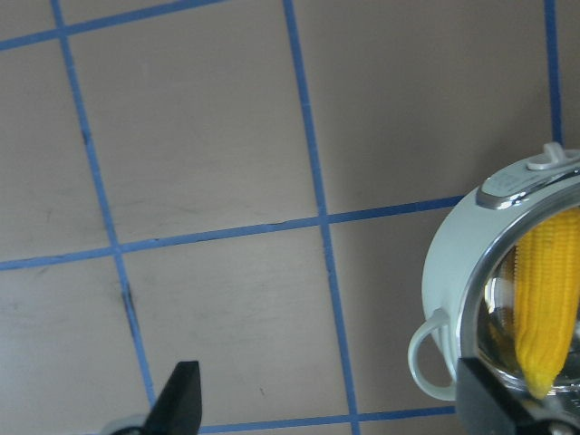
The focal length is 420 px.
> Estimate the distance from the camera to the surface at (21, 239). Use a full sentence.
The surface at (21, 239) sits 48.8 centimeters from the camera.
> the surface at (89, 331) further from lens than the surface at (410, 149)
yes
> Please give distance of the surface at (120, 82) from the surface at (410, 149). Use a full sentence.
In the real scene, the surface at (120, 82) and the surface at (410, 149) are separated by 31.1 centimeters, point to point.
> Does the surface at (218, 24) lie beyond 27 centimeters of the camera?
yes
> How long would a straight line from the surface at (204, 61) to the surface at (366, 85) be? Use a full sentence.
The real-world distance between the surface at (204, 61) and the surface at (366, 85) is approximately 16.8 centimeters.
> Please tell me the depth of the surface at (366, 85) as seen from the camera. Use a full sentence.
The surface at (366, 85) appears at a camera distance of 42.1 centimeters.
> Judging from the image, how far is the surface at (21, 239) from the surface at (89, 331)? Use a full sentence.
Taking depth into account, the surface at (21, 239) and the surface at (89, 331) are 13.3 centimeters apart.
